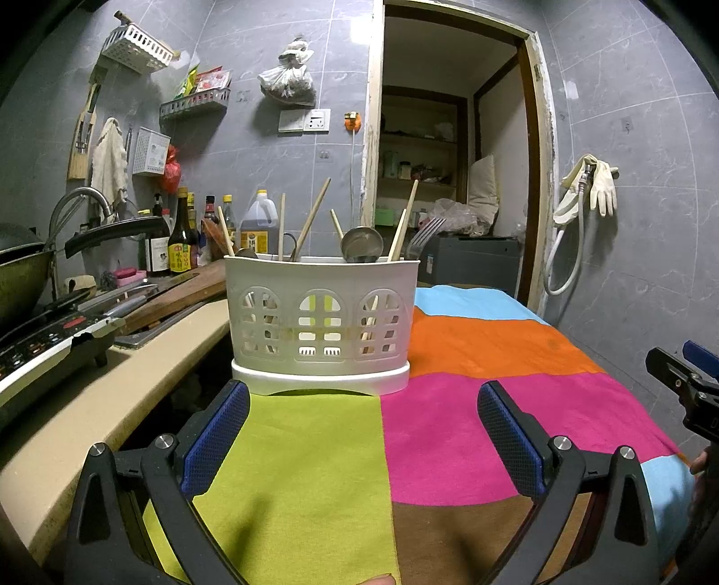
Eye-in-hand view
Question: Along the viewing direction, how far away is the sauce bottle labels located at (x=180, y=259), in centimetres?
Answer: 66.2 cm

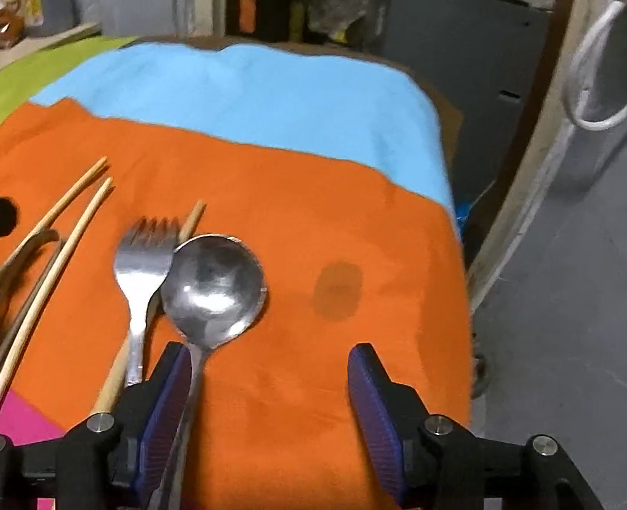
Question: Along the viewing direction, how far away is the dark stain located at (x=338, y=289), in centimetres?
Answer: 16.4 cm

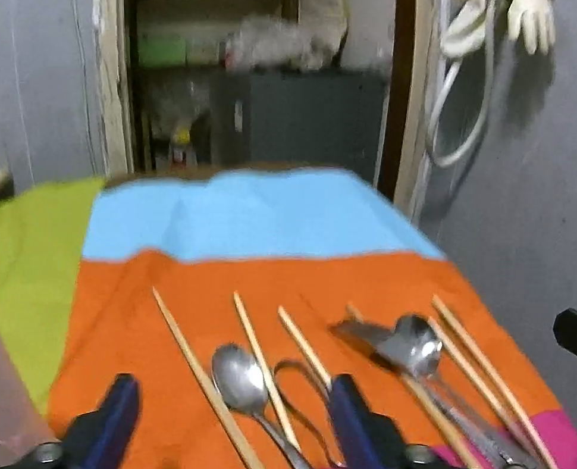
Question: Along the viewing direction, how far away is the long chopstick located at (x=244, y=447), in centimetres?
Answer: 15.8 cm

